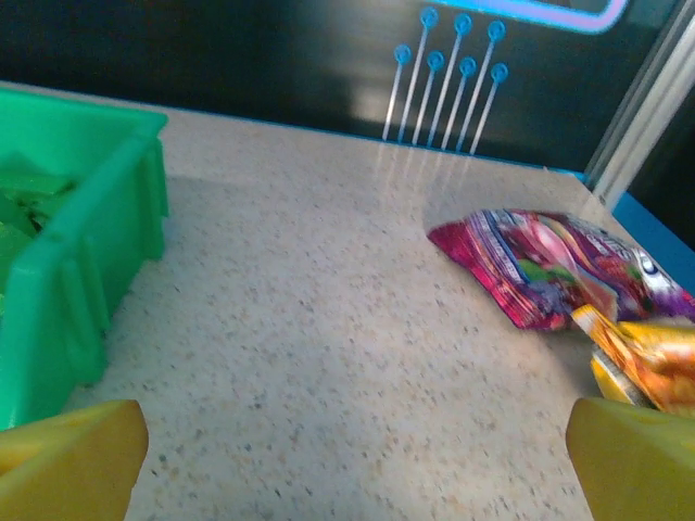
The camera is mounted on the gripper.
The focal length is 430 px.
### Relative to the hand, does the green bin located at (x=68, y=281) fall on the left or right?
Left.

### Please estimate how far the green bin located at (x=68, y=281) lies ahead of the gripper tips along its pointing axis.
5.8 cm.

